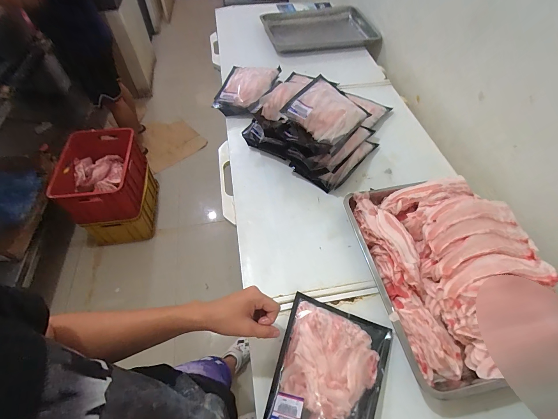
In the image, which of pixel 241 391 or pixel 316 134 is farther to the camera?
pixel 241 391

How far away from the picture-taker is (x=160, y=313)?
1.442 ft

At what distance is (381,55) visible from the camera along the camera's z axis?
121.1 centimetres

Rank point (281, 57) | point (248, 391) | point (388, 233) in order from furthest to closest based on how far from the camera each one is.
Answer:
point (248, 391)
point (281, 57)
point (388, 233)

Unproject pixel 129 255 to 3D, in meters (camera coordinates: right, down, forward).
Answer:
(-0.984, 0.303, 1.764)

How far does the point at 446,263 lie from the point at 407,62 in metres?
0.926

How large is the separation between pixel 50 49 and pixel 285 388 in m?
2.273

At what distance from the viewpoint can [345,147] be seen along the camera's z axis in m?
0.737

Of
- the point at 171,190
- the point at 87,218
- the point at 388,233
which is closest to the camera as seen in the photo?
the point at 388,233

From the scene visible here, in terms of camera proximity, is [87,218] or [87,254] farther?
[87,254]

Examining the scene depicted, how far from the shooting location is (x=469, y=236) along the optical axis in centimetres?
55.1

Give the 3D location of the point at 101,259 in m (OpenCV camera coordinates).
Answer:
(-1.125, 0.316, 1.706)

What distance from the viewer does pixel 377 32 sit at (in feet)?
3.817

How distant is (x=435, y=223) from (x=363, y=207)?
15.8cm

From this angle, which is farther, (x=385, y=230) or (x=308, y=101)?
(x=308, y=101)

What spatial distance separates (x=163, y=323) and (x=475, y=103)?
42.65 inches

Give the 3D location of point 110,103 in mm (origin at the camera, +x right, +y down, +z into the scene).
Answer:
(-1155, -727, 1846)

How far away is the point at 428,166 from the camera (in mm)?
761

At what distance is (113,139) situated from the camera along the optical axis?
1.667 m

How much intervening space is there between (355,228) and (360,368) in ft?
0.905

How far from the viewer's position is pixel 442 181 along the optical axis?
66.6 cm

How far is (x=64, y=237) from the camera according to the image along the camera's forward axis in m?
1.589

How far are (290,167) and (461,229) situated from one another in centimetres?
43.6
